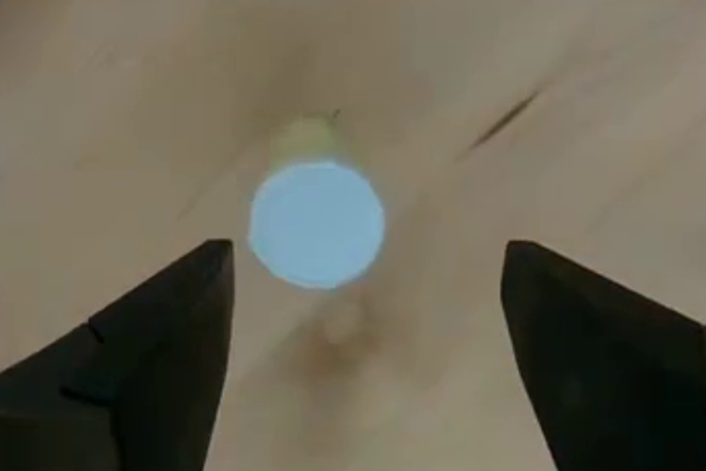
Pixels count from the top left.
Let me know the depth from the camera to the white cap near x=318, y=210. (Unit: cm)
13 centimetres
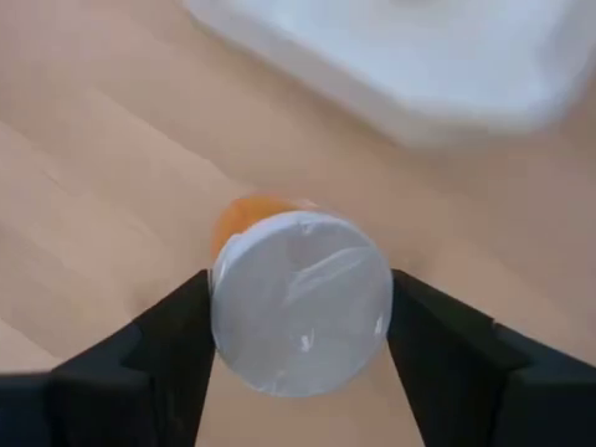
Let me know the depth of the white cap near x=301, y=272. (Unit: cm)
9 centimetres
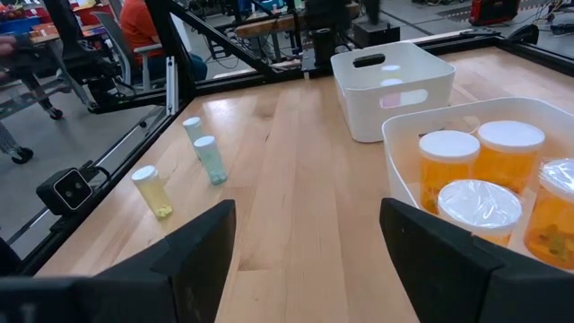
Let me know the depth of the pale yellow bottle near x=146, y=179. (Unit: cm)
32 centimetres
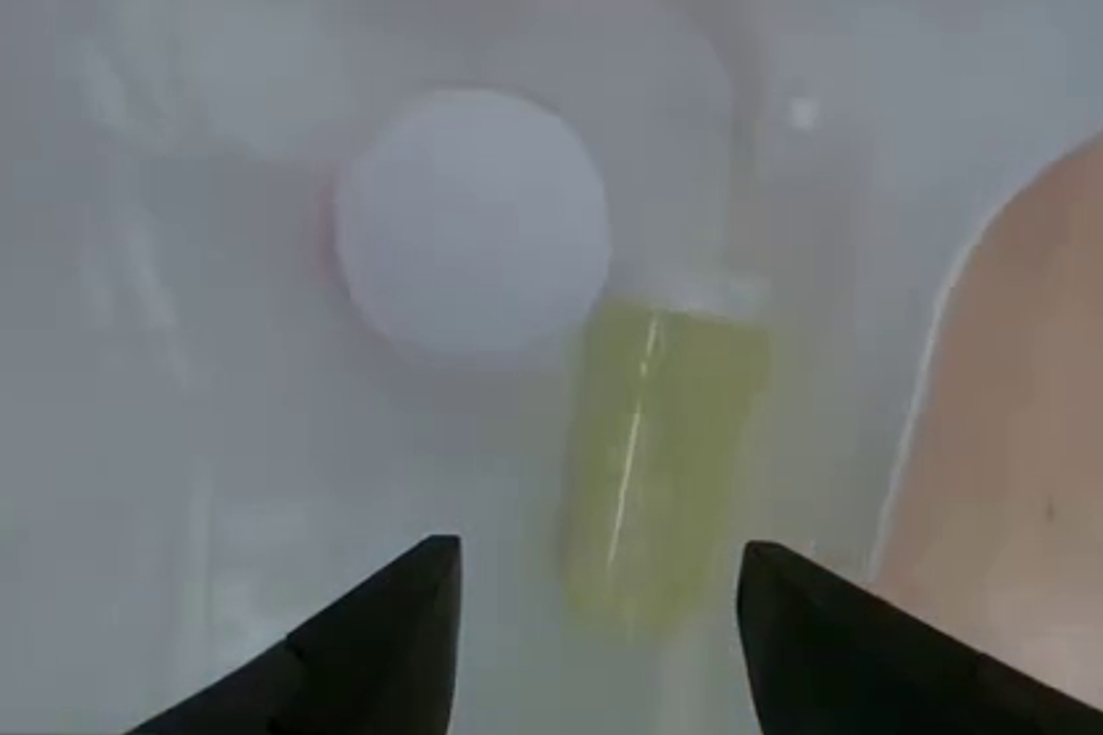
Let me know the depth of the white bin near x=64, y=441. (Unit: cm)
14 centimetres
